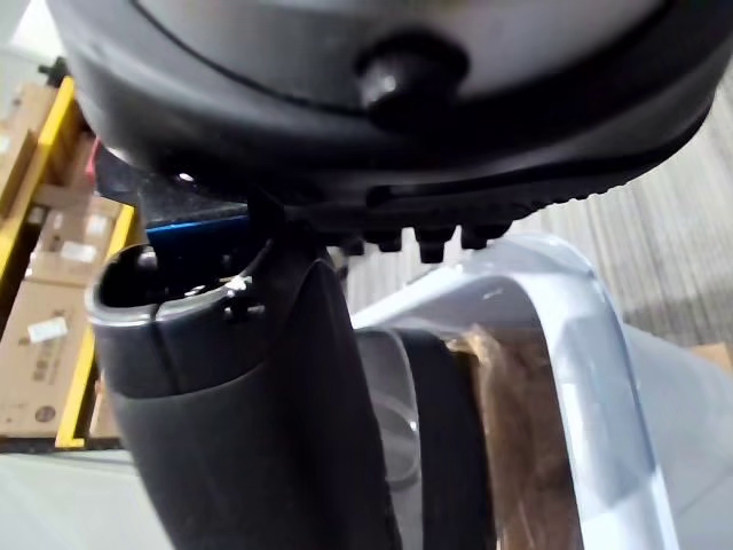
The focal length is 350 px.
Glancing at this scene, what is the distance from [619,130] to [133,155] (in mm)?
82

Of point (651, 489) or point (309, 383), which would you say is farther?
point (651, 489)

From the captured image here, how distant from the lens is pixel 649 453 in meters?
0.118

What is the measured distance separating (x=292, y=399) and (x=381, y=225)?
0.129 feet

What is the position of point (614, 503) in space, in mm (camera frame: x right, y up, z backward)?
(83, -77, -118)

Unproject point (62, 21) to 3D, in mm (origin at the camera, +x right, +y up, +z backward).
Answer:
(-43, 36, -46)

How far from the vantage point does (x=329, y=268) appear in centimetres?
7.4

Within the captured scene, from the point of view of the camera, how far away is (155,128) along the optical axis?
55 millimetres

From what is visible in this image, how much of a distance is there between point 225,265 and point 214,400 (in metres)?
0.022

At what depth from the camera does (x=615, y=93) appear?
51 millimetres

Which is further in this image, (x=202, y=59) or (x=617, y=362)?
(x=617, y=362)

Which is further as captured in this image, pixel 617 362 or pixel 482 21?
pixel 617 362

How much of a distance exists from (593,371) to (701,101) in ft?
0.331

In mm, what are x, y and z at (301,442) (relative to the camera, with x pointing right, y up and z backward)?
(-13, -29, -61)

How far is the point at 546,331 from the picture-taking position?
13.9cm

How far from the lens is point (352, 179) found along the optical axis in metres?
0.060

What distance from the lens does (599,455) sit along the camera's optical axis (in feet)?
0.402

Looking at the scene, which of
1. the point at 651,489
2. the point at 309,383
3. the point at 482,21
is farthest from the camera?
the point at 651,489

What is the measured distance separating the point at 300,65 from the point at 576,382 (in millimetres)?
138

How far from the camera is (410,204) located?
0.226ft

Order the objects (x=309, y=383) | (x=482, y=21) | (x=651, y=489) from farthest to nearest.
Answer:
(x=651, y=489)
(x=309, y=383)
(x=482, y=21)

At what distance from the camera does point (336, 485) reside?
68 millimetres

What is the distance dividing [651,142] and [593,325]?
90mm
